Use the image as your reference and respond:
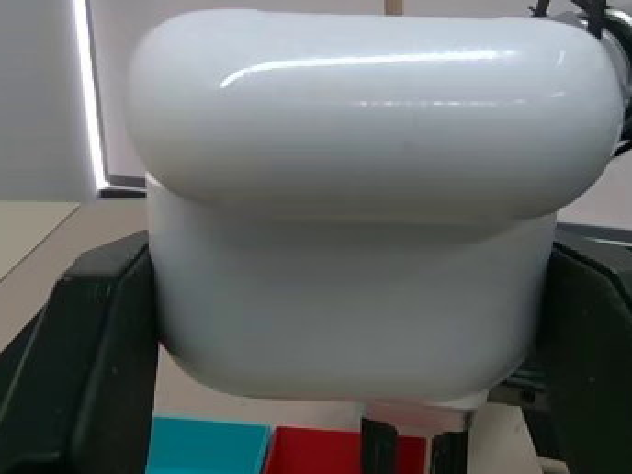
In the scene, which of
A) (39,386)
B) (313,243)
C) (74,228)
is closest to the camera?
(39,386)

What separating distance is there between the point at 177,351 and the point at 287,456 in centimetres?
27.7

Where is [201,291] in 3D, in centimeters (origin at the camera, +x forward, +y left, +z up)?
(8.8, 1.4, -0.7)

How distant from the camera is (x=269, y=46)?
0.073 metres

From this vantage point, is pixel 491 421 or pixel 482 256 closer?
pixel 482 256

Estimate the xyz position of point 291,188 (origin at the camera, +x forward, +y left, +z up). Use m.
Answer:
(0.074, 0.003, 0.005)

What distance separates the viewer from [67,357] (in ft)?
0.222

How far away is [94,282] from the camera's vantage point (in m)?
0.081

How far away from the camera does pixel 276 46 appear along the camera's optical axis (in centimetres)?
7.3

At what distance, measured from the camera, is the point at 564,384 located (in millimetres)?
90

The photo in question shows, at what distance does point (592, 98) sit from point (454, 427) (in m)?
0.260

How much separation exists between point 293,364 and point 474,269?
0.026 meters

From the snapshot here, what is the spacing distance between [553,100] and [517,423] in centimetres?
36.0

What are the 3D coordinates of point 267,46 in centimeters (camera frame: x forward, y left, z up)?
(7.3, 0.5, 1.9)

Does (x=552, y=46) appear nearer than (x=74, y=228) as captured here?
Yes

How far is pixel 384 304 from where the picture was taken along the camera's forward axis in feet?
0.290

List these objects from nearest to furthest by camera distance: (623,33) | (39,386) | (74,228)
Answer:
(39,386) < (623,33) < (74,228)

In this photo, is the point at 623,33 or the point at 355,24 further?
the point at 623,33

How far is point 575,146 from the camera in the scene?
73mm

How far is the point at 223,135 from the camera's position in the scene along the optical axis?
0.234ft

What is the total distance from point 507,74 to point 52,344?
5.2 centimetres

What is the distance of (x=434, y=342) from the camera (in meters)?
0.090
